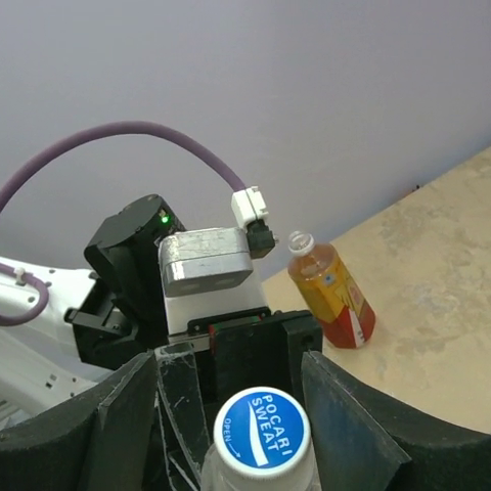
With two side-by-side cameras at this spot, which would have the bigger pixel offset between views: the blue cap at (x=262, y=423) or the small orange bottle at (x=328, y=288)? Answer: the blue cap
If an ultrasonic sensor beside the lens pinged both, which echo would return first: the blue cap at (x=262, y=423) or the small orange bottle at (x=328, y=288)? Answer: the blue cap
